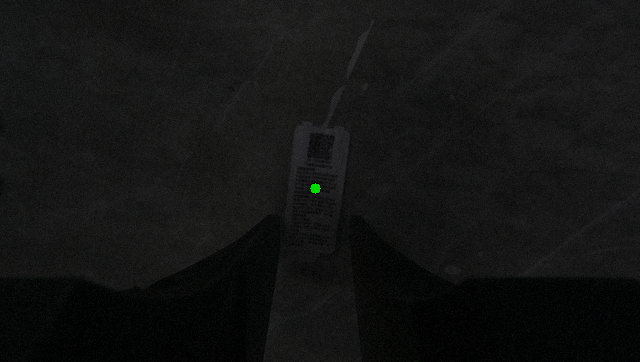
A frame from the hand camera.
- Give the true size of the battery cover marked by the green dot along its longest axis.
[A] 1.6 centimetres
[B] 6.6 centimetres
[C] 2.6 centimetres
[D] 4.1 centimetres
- [B]
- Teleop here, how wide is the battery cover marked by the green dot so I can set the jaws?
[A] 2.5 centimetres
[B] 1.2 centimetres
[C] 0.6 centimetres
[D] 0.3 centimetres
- [A]
